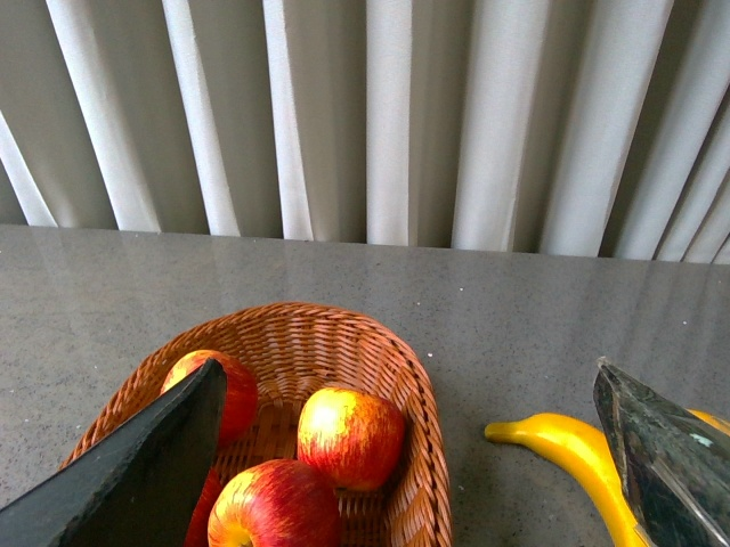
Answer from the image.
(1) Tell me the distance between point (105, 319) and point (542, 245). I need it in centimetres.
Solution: 61.3 centimetres
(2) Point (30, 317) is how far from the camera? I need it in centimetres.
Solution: 54.4 centimetres
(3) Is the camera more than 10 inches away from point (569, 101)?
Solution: Yes
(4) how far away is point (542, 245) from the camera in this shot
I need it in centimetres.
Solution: 70.0 centimetres
